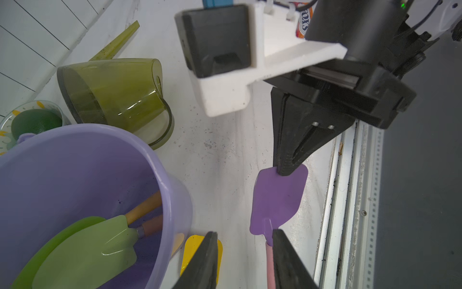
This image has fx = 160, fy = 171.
range to the purple blade at column 278, row 192 = 19.0 cm
the purple blade at column 278, row 192 left or right of hand = right
the purple plastic bucket at column 80, row 171 side relative to gripper (left/right) = left
distance from camera to the purple plastic bucket at column 80, row 171 = 23.1 cm
